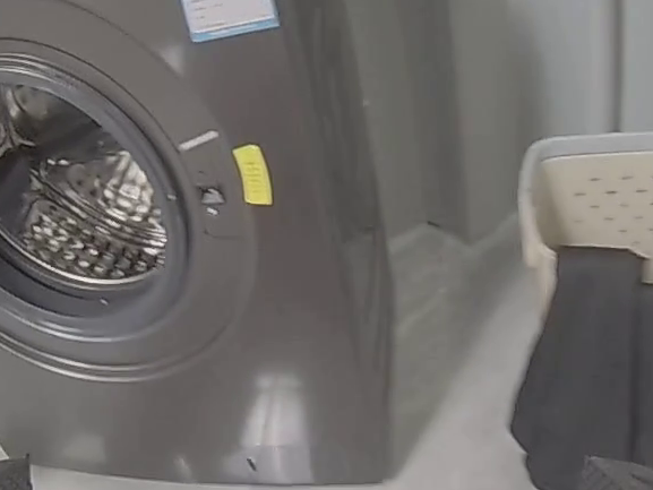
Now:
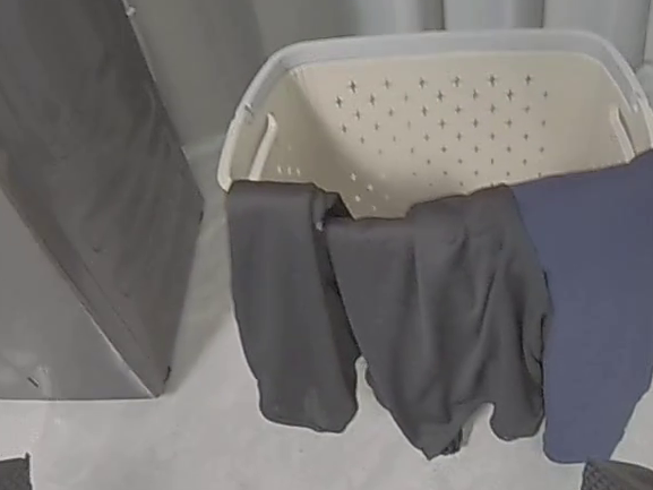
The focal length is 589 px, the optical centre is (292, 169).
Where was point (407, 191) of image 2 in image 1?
hidden
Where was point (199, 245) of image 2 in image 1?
[398, 337]
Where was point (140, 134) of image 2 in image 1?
[375, 219]
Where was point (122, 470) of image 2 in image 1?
out of view
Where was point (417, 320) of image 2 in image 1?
out of view
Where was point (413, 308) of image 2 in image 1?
out of view
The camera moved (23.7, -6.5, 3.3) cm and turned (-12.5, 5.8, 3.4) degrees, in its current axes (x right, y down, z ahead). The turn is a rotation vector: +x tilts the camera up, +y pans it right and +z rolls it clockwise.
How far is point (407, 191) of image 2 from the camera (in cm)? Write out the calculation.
In image 1: hidden, so can't triangulate
Depth by eye ~ 78.1 cm
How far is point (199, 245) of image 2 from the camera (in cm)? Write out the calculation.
In image 1: (398, 337)
Lens distortion: small
Without the rotation = (398, 337) rotated by (12.5, -5.8, -3.4) degrees = (340, 198)
Disparity in x = 340 - 199 = 141 px
Pixels from centre = 340 - 292 = 48 px
Depth = (focal length * move right - pixels from centre * move ahead) / disparity = (589 * 23.7 - 48 * 3.3) / 141 = (13959.3 - 158.4) / 141 = 13800.9 / 141 = 97.9 cm
